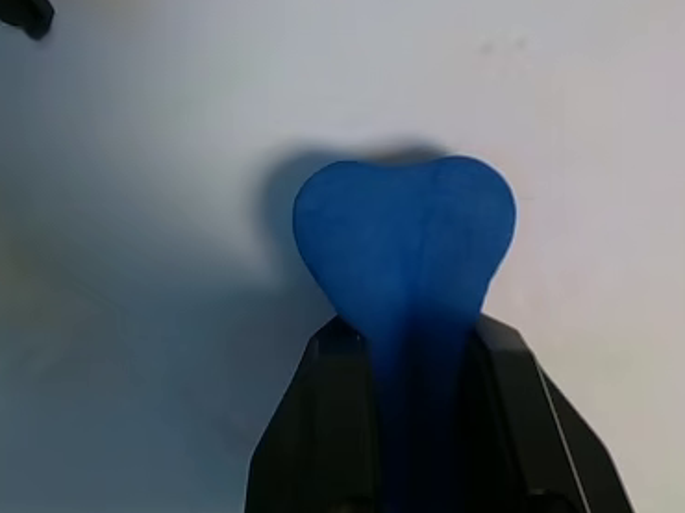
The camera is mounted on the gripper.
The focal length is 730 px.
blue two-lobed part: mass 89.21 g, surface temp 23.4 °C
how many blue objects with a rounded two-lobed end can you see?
There is one.

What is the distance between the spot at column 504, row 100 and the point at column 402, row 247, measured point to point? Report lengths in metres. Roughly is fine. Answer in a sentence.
The segment joining the spot at column 504, row 100 and the point at column 402, row 247 has a length of 0.04 metres.

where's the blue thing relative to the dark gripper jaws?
It's between the two jaws, with its wide end sticking out past them.

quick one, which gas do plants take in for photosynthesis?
Carbon dioxide

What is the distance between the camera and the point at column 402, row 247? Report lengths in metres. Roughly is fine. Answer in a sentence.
The z-distance from the camera to the point at column 402, row 247 is 0.12 metres.

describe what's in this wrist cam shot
A blue object with a wide, rounded, two-lobed end sits between dark gripper jaws in front of a pale, shadowed surface.

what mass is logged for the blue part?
89.21 g

